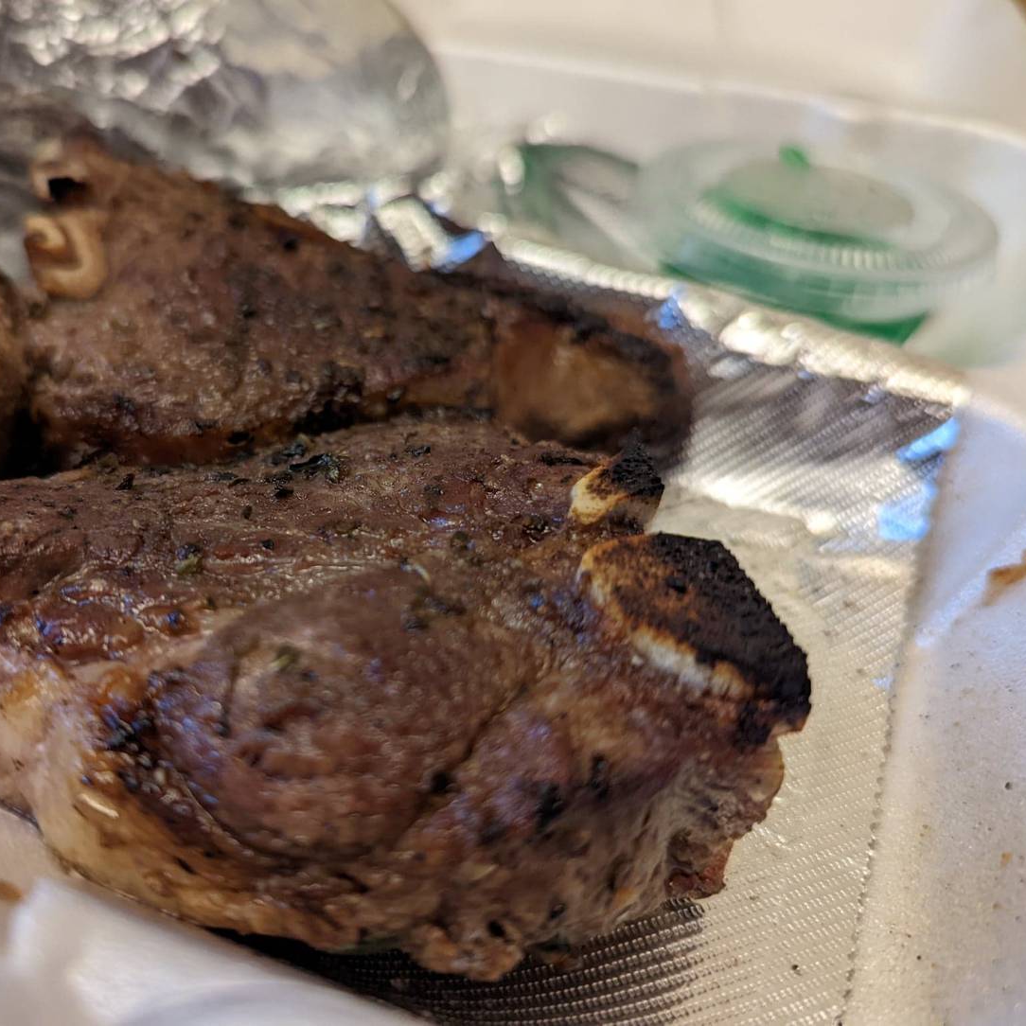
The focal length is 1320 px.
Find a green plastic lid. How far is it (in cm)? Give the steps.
Position in the image: (815, 229)
Edges: (637, 199), (992, 262)
Apparent size = sqrt((992 - 637)^2 + (262 - 199)^2) = 361 px
Physical size: about 6.2 cm
Depth = focal length * physical size / apparent size = 1320 * 6.2 / 361 = 22.7 cm
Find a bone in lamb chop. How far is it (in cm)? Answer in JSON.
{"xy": [329, 682], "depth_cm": 12.5}
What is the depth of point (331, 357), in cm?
17.0
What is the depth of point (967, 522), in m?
0.18
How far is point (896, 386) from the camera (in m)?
0.19
